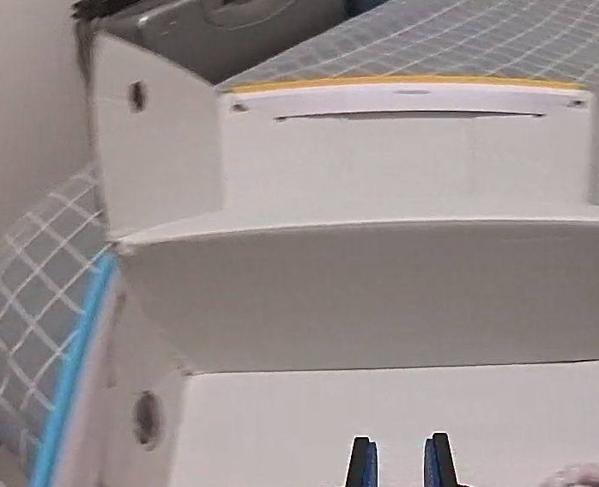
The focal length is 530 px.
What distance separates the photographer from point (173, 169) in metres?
0.362

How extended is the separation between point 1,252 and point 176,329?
0.323 meters

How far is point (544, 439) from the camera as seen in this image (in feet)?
0.875

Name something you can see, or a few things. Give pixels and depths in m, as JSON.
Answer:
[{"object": "open white box", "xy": [420, 283], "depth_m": 0.267}]

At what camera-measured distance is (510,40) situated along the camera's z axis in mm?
768

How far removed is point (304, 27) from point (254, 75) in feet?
0.788

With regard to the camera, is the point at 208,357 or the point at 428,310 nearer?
the point at 428,310

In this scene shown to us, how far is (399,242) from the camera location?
25.0 centimetres

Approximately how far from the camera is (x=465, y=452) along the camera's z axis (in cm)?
27.2

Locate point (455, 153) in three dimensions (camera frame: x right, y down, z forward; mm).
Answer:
(135, -83, 453)

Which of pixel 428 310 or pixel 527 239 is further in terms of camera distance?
pixel 428 310

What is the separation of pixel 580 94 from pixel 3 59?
2.826 ft

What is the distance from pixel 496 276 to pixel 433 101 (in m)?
0.240

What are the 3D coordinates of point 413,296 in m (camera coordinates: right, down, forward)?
(0.060, 0.028, 0.275)

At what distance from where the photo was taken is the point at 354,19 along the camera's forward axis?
875mm

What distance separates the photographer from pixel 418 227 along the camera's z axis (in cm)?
24.3

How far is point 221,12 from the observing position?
0.775 meters
